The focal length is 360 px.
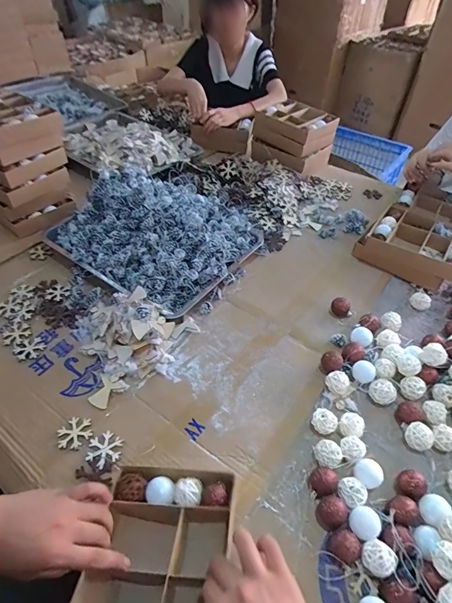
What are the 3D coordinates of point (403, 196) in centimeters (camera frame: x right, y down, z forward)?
(49.2, -29.0, 99.1)

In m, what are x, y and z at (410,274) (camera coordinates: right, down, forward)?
(0.411, -0.060, 0.794)

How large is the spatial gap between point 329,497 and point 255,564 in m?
0.184

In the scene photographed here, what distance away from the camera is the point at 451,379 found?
621 millimetres

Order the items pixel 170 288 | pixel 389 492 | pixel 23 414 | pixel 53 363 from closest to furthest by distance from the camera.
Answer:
1. pixel 389 492
2. pixel 23 414
3. pixel 53 363
4. pixel 170 288

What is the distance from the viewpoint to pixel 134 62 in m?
2.150

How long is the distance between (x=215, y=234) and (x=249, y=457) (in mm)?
457

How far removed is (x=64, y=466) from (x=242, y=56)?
4.879ft

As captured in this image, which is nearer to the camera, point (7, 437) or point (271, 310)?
point (7, 437)

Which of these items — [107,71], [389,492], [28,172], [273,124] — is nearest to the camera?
[389,492]

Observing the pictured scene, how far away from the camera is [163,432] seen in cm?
56.4

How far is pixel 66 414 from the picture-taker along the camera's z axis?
586 mm

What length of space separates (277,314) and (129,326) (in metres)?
0.296

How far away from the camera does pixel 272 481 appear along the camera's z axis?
0.527 meters

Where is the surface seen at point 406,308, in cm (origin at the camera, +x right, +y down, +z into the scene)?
(39.0, 1.4, 77.3)

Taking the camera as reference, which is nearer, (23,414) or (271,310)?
(23,414)

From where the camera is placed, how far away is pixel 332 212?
1014 millimetres

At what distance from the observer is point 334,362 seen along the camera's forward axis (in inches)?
24.68

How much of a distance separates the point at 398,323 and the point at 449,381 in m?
0.134

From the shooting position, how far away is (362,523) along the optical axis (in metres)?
0.472

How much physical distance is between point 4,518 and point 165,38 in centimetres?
266.3

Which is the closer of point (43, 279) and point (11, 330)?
point (11, 330)

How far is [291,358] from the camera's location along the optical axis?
0.668 meters
